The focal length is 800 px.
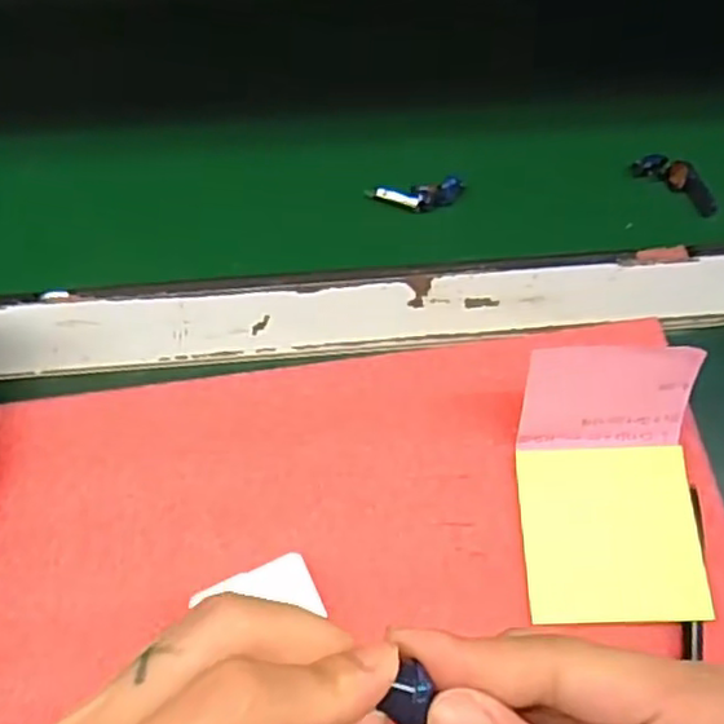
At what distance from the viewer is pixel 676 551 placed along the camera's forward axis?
0.36 m

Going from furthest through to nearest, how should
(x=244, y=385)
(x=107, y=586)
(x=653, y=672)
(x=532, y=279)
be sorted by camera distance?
1. (x=532, y=279)
2. (x=244, y=385)
3. (x=107, y=586)
4. (x=653, y=672)

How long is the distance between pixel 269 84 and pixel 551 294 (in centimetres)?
70.9

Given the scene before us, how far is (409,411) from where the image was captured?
1.268ft

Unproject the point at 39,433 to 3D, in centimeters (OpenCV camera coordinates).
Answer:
(-15.1, 3.4, 37.4)

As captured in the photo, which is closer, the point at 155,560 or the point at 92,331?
the point at 155,560

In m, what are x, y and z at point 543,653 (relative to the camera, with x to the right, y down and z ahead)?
(0.047, 0.076, 0.210)

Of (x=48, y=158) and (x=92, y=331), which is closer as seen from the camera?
(x=92, y=331)

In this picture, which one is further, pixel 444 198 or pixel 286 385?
pixel 444 198

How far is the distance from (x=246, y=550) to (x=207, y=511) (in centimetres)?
2.5

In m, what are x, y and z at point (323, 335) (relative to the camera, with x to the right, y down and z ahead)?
(-0.020, -0.014, 0.412)

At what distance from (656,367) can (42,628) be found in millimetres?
290

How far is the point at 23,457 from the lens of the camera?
370mm

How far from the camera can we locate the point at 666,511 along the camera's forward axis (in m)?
0.36

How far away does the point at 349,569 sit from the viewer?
1.173 ft

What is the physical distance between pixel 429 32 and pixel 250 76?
0.770 feet

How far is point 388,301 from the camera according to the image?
1.380ft

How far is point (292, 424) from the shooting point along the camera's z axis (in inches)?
15.02

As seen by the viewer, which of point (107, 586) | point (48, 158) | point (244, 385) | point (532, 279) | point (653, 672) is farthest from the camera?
point (48, 158)

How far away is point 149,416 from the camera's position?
0.38 m

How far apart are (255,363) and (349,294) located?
6.3cm

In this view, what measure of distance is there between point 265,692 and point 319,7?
3.085ft

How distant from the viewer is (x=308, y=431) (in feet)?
1.25
